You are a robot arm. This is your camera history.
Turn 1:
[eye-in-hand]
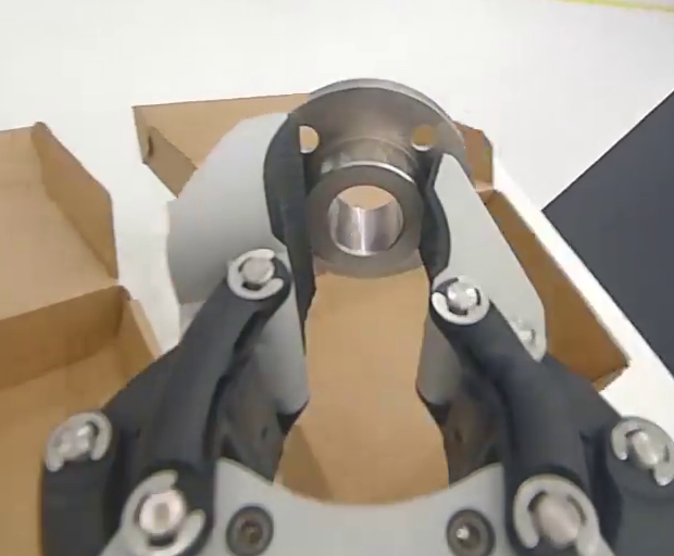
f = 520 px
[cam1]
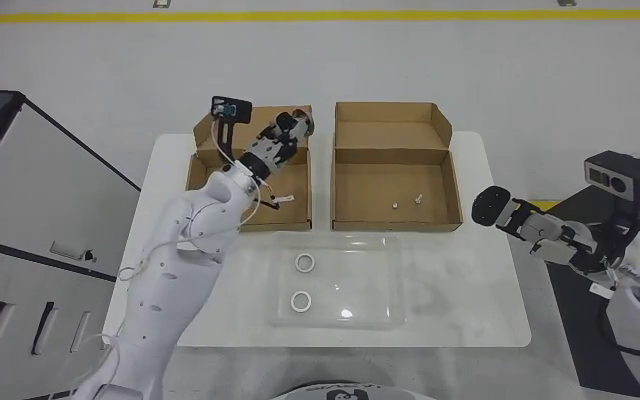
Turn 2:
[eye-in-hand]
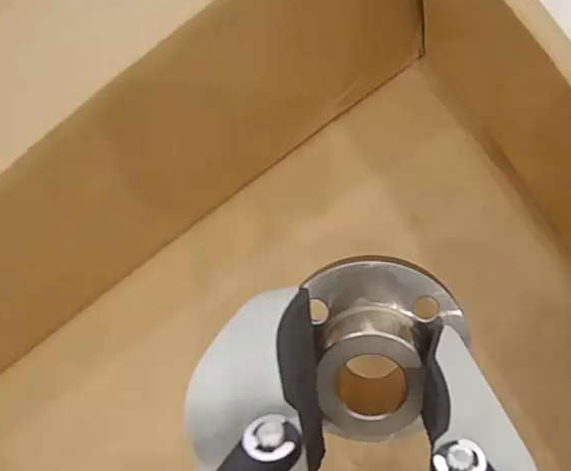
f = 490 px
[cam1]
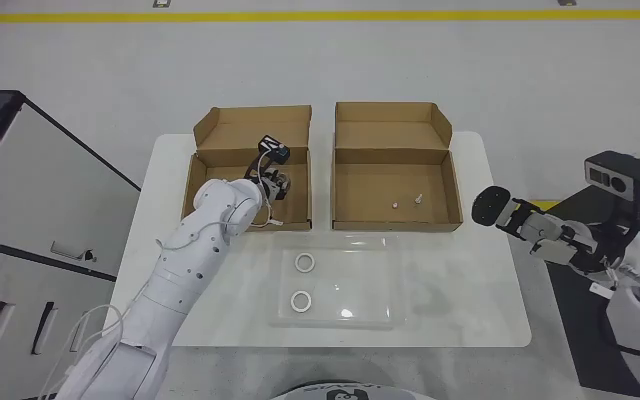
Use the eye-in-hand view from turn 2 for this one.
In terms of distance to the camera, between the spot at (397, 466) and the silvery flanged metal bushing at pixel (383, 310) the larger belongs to the spot at (397, 466).
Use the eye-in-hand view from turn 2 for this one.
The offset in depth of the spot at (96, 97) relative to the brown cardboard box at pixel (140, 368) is -5.0 cm.
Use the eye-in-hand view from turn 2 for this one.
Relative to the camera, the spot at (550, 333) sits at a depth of 15.7 cm.
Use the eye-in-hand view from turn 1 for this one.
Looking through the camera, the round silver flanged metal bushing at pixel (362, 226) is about 13.8 cm away.
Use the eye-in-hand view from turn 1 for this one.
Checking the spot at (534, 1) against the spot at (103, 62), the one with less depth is the spot at (103, 62).
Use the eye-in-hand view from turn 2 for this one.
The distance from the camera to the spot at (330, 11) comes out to 16.2 cm.
